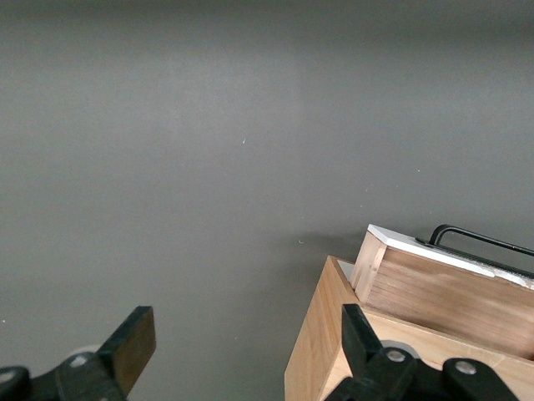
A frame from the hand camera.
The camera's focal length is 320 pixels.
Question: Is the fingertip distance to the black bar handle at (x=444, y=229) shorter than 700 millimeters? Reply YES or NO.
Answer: YES

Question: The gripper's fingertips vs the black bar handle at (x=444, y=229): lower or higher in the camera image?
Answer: lower

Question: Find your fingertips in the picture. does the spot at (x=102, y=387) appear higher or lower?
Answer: lower

